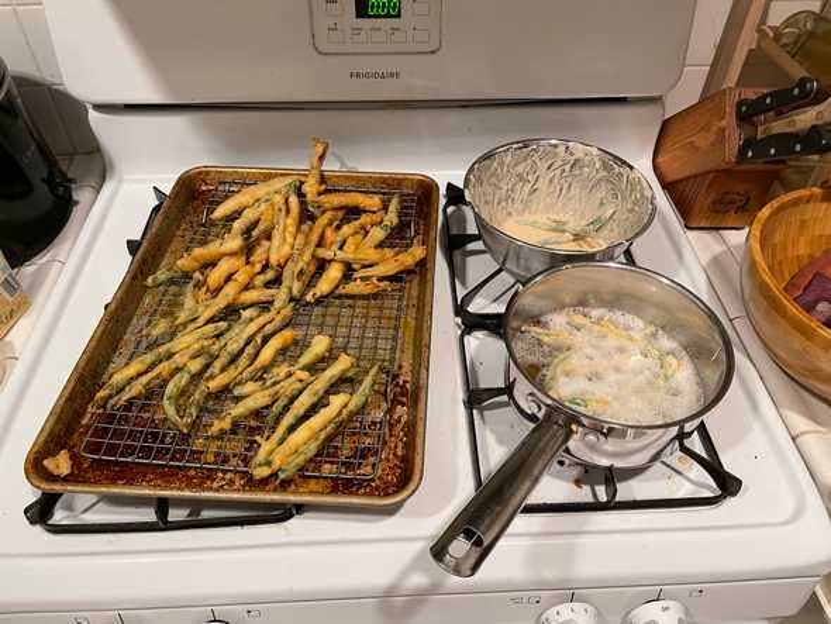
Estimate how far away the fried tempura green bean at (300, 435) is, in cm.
59.9
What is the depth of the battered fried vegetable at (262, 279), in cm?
76.6
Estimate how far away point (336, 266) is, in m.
0.753
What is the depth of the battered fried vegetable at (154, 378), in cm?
65.6
